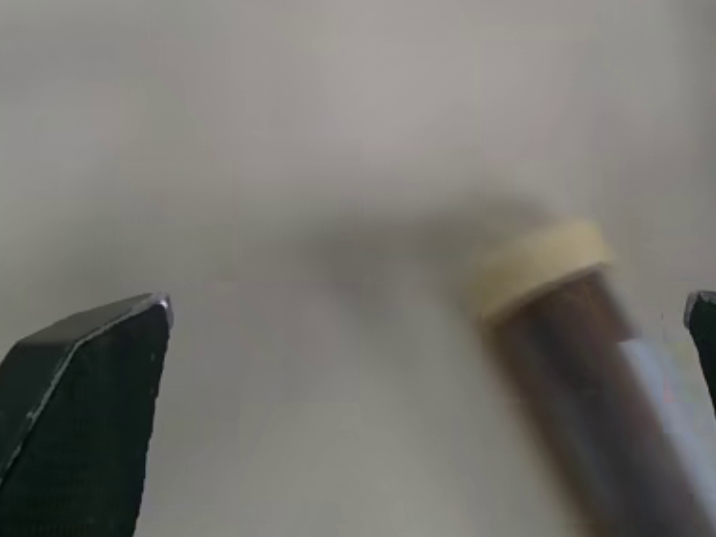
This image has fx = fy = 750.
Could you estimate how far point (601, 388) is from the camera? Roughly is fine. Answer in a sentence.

Point (601, 388) has a depth from the camera of 138 mm.

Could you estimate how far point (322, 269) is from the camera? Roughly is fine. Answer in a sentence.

Point (322, 269) has a depth from the camera of 143 mm.

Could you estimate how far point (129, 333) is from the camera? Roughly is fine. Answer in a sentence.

Point (129, 333) has a depth from the camera of 86 mm.

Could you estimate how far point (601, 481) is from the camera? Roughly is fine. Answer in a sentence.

Point (601, 481) has a depth from the camera of 134 mm.

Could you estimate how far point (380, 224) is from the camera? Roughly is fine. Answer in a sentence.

Point (380, 224) has a depth from the camera of 150 mm.

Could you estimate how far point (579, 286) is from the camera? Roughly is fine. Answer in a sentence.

Point (579, 286) has a depth from the camera of 143 mm.

